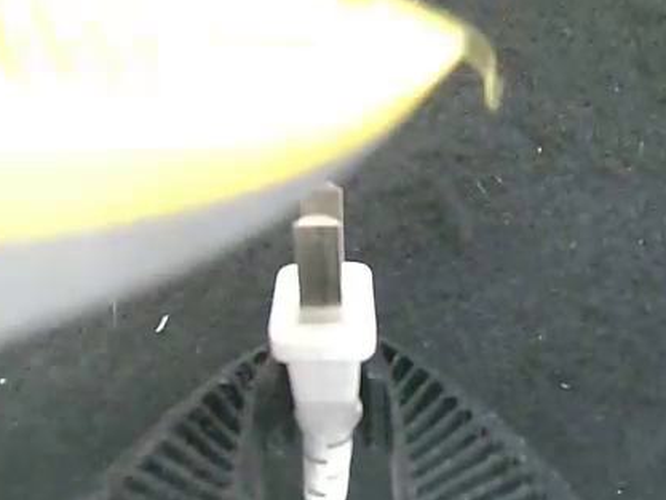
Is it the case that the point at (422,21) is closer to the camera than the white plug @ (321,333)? no
